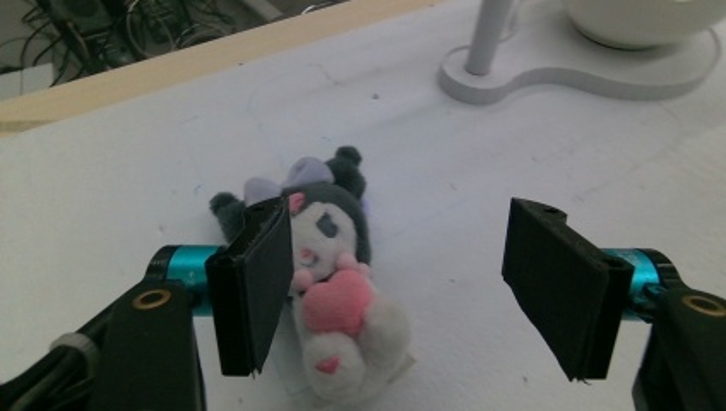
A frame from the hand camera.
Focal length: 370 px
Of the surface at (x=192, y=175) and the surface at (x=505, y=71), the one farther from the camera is the surface at (x=505, y=71).
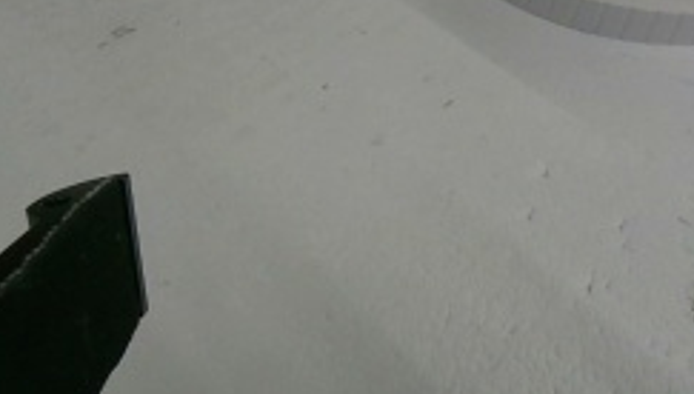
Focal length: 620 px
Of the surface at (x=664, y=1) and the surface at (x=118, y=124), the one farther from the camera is the surface at (x=664, y=1).
